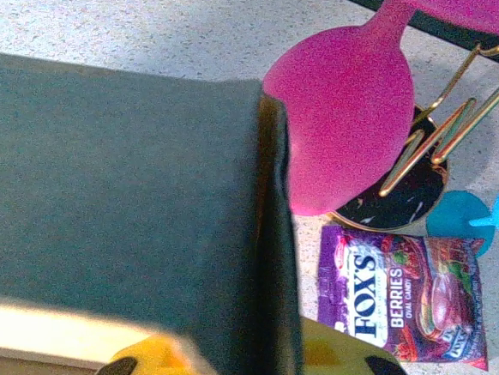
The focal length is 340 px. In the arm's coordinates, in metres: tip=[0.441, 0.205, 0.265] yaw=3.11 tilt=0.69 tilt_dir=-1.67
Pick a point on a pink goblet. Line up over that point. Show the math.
Pink goblet: at (346, 133)
Where the gripper would land: (234, 287)
Gap right in the image ≈ 0.040 m
Gap up in the image ≈ 0.066 m
Image right, in the arm's axes = (cos(yaw), sin(yaw)) = (cos(3.11), sin(3.11)) = (-1.000, 0.032)
Image up, in the arm's axes = (-sin(yaw), cos(yaw)) = (-0.032, -1.000)
Move = gap right * image right + gap up * image up = 0.040 * (-1.000, 0.032) + 0.066 * (-0.032, -1.000) = (-0.042, -0.065) m
New position = tip + move = (0.441, 0.205) + (-0.042, -0.065) = (0.399, 0.140) m
Length of the move = sqrt((-0.042)^2 + (-0.065)^2) = 0.077 m
Lined up already (within 0.02 m)? 0.077 >= 0.02, so no
